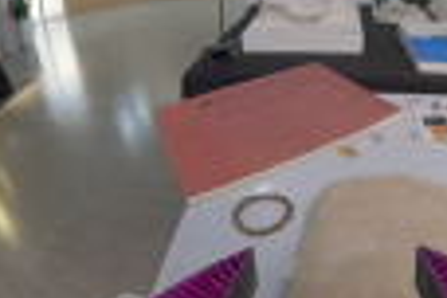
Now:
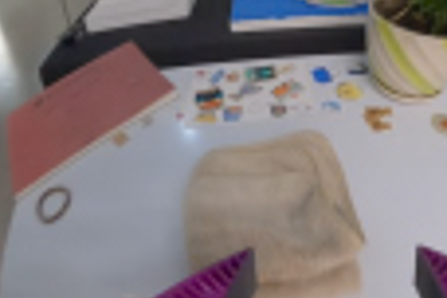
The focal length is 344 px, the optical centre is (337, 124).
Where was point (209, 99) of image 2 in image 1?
[438, 124]
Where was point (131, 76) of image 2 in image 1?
[337, 93]
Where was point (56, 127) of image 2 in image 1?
[248, 130]
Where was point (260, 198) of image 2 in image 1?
out of view
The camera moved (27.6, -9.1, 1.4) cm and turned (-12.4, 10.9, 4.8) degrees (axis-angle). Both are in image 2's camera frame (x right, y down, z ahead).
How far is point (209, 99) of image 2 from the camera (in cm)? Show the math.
Match in image 1: (438, 124)
Lens distortion: too large to triangulate
Estimated depth ≈ 56.3 cm
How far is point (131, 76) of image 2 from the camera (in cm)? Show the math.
Match in image 1: (337, 93)
Lens distortion: too large to triangulate
Estimated depth ≈ 58.0 cm
